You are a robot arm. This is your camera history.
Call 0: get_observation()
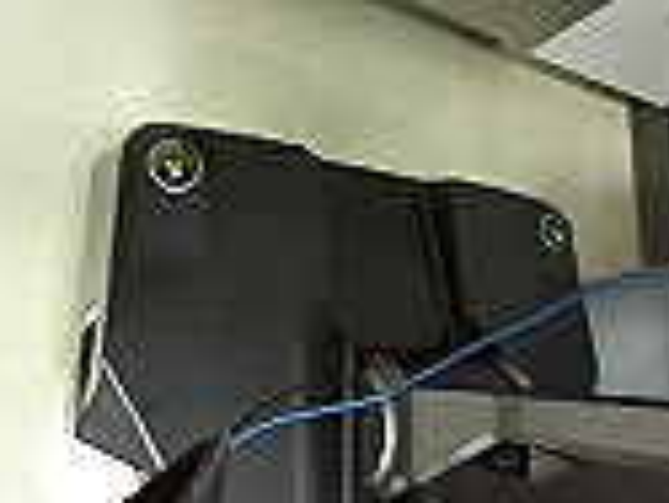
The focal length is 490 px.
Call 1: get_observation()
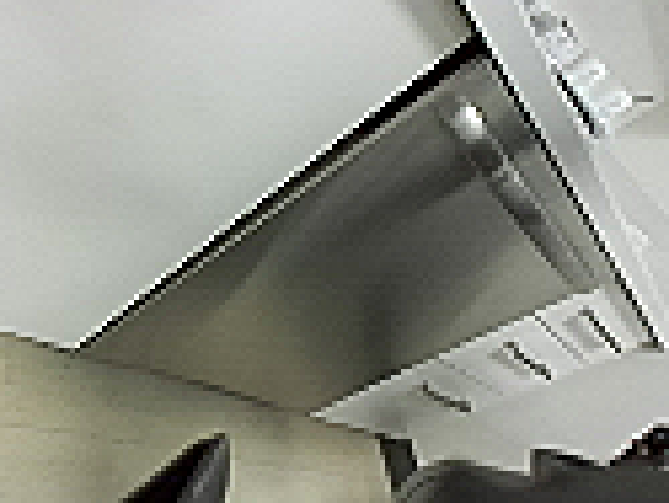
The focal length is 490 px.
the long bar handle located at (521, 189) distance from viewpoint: 24.8 in.
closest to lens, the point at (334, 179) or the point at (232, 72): The point at (232, 72).
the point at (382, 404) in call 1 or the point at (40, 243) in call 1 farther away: The point at (382, 404) in call 1.
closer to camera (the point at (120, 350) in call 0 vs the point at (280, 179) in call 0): The point at (120, 350) in call 0.
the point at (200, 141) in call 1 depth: 20.4 in.
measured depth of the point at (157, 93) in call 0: 30.7 in.
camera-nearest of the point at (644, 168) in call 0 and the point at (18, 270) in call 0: The point at (18, 270) in call 0.
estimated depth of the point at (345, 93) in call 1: 19.8 in.
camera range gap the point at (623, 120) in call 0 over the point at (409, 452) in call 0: 38.7 in.
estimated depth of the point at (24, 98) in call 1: 17.8 in.
